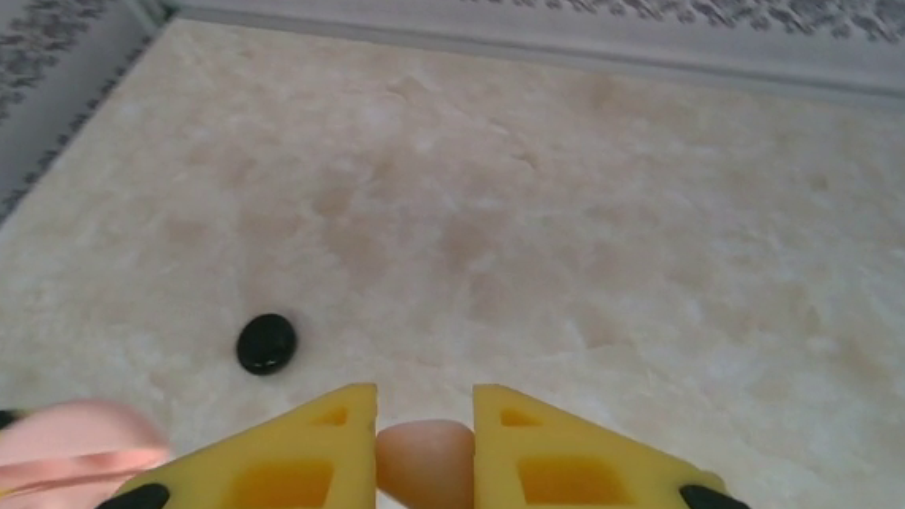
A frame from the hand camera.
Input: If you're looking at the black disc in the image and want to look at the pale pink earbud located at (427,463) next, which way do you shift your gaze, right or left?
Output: right
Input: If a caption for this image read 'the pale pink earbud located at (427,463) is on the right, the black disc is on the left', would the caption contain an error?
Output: no
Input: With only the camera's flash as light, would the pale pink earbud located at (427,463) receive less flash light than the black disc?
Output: no
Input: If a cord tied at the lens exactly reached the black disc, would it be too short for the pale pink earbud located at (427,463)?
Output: no
